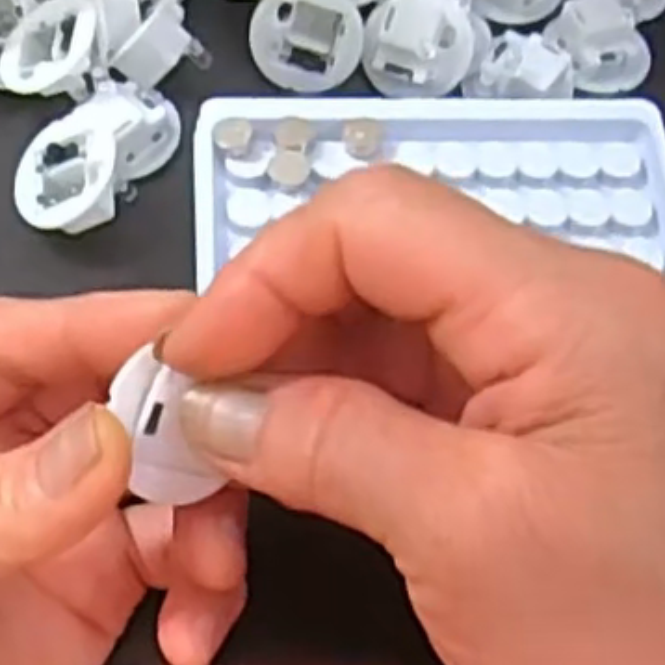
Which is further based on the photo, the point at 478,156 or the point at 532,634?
the point at 478,156

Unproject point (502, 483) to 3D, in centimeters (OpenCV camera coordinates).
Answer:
(2.5, 2.2, 17.4)

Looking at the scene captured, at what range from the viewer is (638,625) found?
0.565 ft

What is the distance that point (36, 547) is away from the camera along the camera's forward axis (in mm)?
210

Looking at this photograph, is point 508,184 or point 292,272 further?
point 508,184

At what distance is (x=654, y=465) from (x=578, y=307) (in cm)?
2.5

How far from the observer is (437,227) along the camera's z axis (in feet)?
0.607

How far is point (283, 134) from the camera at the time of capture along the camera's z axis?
0.311 m

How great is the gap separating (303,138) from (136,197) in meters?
0.050

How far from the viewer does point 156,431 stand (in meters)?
0.220

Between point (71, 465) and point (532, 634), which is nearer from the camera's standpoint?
point (532, 634)

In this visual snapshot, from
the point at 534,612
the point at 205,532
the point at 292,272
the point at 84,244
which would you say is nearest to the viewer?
the point at 534,612

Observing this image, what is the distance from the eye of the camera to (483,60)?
343 mm

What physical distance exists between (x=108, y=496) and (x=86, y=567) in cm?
5.0

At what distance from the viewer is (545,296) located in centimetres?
17.7

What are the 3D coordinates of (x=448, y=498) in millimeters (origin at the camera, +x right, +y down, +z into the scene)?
(17, 25, 177)

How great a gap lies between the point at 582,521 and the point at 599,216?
0.162m

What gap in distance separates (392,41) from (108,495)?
0.584ft

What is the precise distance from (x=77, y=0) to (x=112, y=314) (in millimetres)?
132

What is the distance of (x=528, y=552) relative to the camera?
17.2 cm

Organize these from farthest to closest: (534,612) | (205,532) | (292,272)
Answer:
(205,532)
(292,272)
(534,612)

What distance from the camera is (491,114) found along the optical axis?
328 mm

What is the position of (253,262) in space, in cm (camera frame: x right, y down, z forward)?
(-1.4, -1.2, 20.2)
